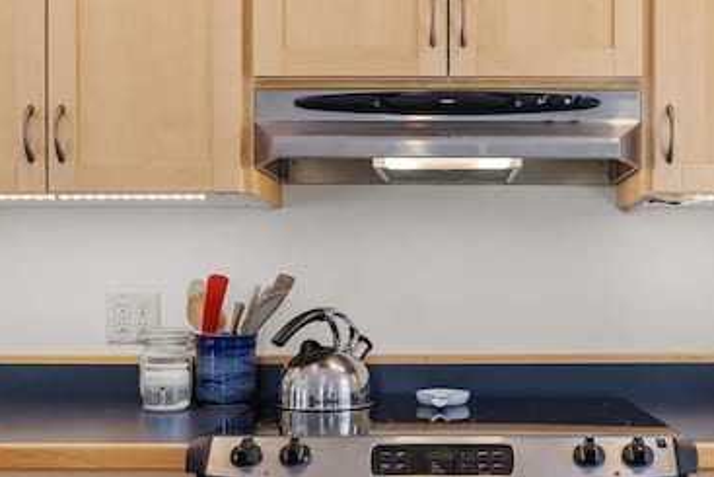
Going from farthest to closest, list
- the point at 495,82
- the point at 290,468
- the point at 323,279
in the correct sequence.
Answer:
the point at 323,279 → the point at 495,82 → the point at 290,468

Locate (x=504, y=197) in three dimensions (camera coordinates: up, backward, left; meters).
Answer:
(0.10, -2.14, -0.35)

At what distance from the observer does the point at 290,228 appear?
218 cm

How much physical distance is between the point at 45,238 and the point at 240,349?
1.87ft

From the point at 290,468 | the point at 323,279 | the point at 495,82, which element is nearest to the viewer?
the point at 290,468

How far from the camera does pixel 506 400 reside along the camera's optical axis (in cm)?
203

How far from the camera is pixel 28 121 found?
188cm

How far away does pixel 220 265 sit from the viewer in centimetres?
218

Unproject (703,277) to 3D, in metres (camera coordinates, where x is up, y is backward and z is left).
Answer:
(-0.09, -2.08, -0.81)

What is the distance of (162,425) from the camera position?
1.76 meters

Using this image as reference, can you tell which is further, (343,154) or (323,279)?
(323,279)

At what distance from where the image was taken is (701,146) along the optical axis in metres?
1.74

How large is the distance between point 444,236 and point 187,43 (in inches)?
27.9

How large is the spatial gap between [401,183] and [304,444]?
82 cm

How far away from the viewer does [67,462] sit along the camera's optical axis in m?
1.55

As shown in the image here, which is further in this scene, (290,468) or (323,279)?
(323,279)

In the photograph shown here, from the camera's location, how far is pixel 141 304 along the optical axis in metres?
2.19

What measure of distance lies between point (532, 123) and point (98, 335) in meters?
1.12

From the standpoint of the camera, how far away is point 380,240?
2.16 meters

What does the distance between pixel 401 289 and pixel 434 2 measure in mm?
663

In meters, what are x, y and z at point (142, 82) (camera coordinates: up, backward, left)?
(0.30, -1.86, 0.41)

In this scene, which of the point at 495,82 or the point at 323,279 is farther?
the point at 323,279

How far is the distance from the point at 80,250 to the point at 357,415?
0.84 metres
